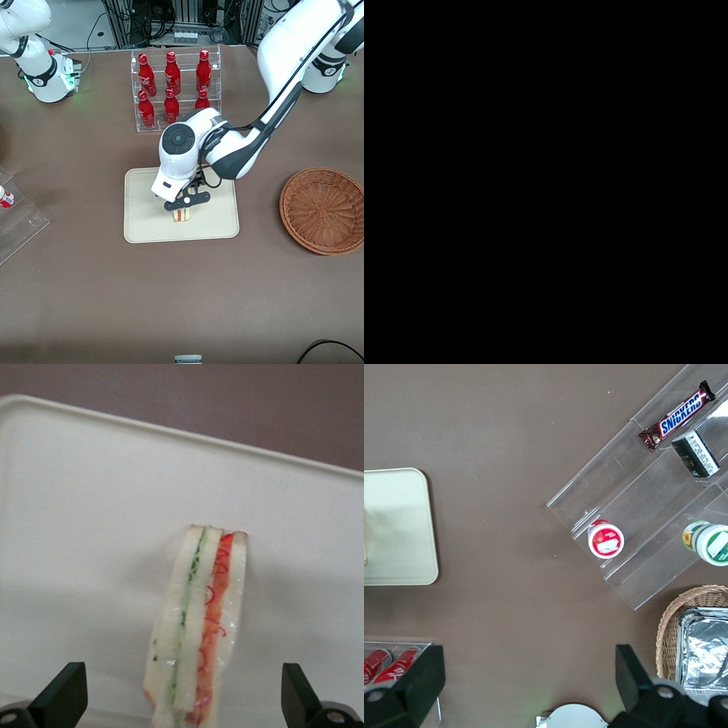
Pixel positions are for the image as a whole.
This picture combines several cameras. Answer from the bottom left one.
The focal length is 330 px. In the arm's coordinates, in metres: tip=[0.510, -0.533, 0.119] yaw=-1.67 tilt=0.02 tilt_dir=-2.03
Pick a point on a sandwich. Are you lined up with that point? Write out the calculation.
Sandwich: pixel (197, 625)
Spot straight below the gripper: (190, 635)
Gap right in the image ≈ 0.004 m
Gap up in the image ≈ 0.005 m
Image right, in the arm's axes = (cos(yaw), sin(yaw)) = (cos(-1.67), sin(-1.67)) = (-0.099, -0.995)
Image up, in the arm's axes = (-sin(yaw), cos(yaw)) = (0.995, -0.099)
Move = gap right × image right + gap up × image up = 0.004 × (-0.099, -0.995) + 0.005 × (0.995, -0.099) = (0.005, -0.004) m
Target = tip + move = (0.510, -0.533) + (0.005, -0.004) = (0.515, -0.537) m
Length of the move = √(0.005² + (-0.004)²) = 0.006 m
Lined up (within 0.02 m)? 0.006 < 0.02, so yes
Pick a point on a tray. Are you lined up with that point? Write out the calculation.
Tray: pixel (64, 523)
Spot straight below the gripper: (190, 635)
Gap right in the image ≈ -0.102 m
Gap up in the image ≈ 0.065 m
Image right, in the arm's axes = (cos(yaw), sin(yaw)) = (cos(-1.67), sin(-1.67)) = (-0.099, -0.995)
Image up, in the arm's axes = (-sin(yaw), cos(yaw)) = (0.995, -0.099)
Move = gap right × image right + gap up × image up = -0.102 × (-0.099, -0.995) + 0.065 × (0.995, -0.099) = (0.075, 0.095) m
Target = tip + move = (0.510, -0.533) + (0.075, 0.095) = (0.585, -0.438) m
Length of the move = √(0.075² + 0.095²) = 0.121 m
Lined up (within 0.02 m)? 0.121 ≥ 0.02, so no
